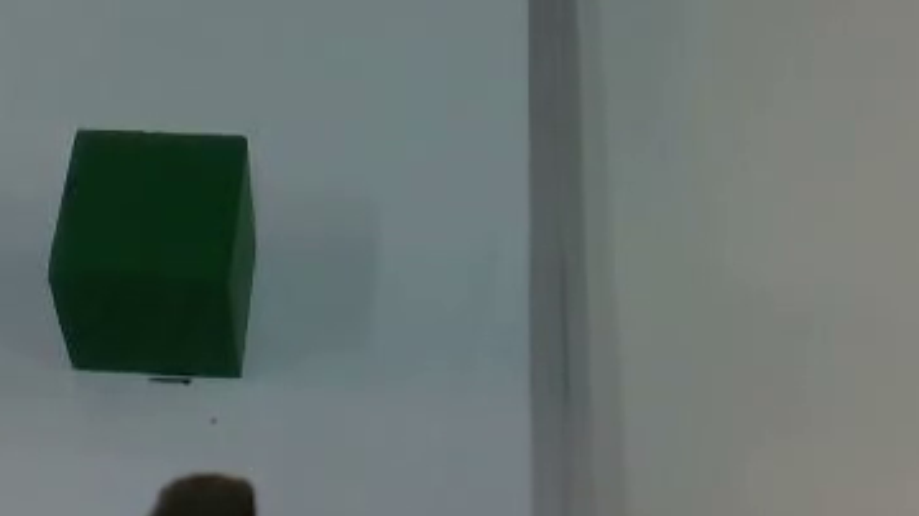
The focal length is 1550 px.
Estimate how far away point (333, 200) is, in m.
0.474
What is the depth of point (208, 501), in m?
0.112
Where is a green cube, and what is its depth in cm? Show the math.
Position in the image: (151, 249)
Edge pixels: (147, 375), (157, 135)
Apparent span = sqrt((157 - 147)**2 + (375 - 135)**2) = 240 px
Physical span ~ 6.7 cm
Distance = focal length * physical span / apparent span = 1550 * 6.7 / 240 = 43.3 cm
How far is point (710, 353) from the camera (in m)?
0.436
